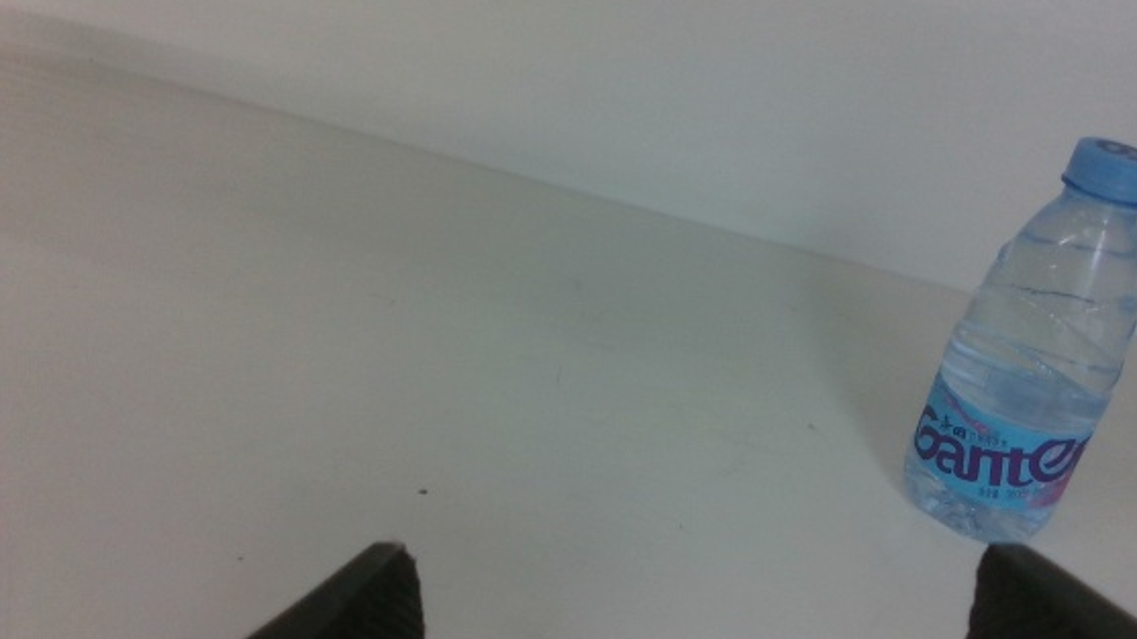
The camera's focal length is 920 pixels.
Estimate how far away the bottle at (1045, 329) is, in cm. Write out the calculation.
True size ≈ 16.7 cm
Endpoints: (959, 532), (1125, 145)
Apparent size = sqrt((1125 - 959)^2 + (532 - 145)^2) = 421 px
Distance from the camera = focal length * true size / apparent size = 920 * 16.7 / 421 = 36.5 cm
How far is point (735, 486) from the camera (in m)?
0.403
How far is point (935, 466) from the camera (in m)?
0.387
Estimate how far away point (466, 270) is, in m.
0.533
